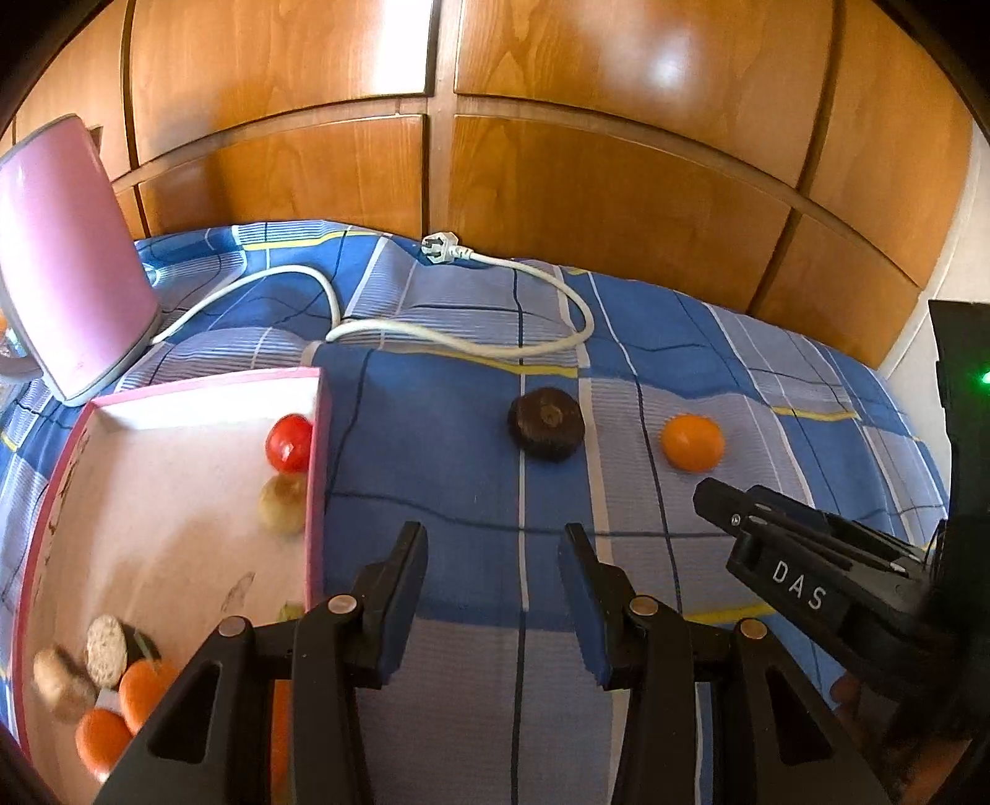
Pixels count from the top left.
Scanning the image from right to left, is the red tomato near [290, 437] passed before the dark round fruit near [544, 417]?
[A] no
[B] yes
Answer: A
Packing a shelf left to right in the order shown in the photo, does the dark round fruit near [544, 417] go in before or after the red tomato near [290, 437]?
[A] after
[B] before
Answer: A
